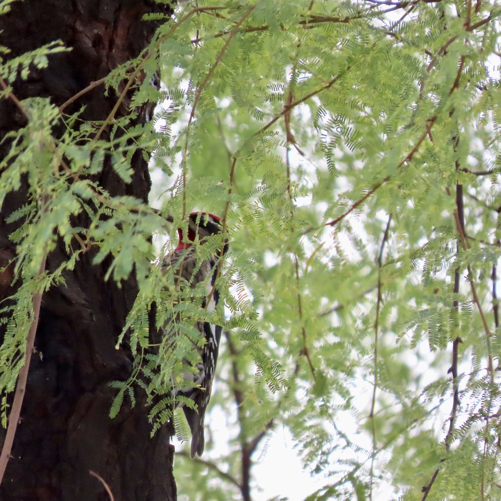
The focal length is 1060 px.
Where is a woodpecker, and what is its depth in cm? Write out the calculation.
Position in the image: (206, 328)
Edge pixels: (197, 211), (200, 454)
Size in the image = √((200 − 197)² + (454 − 211)²) = 243 px
Physical size ≈ 19.5 cm
Distance from the camera = focal length × physical size ÷ size in the image = 1060 × 19.5 ÷ 243 = 85.1 cm
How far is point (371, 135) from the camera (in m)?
0.605
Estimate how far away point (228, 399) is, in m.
1.140
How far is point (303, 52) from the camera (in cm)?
56.3
